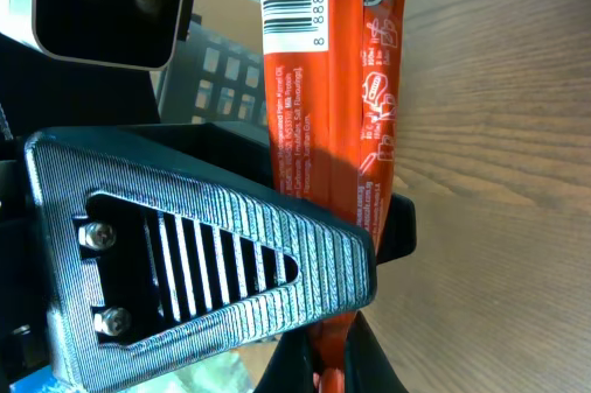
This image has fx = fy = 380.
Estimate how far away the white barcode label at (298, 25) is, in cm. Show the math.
Physical size ≈ 1.3 cm
Edges: (263, 25), (327, 25)
Apparent size = 327 - 263 = 64 px
Distance = focal length * physical size / apparent size = 380 * 1.3 / 64 = 7.7 cm
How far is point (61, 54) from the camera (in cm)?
9.6
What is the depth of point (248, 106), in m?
0.41
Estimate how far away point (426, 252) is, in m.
0.39
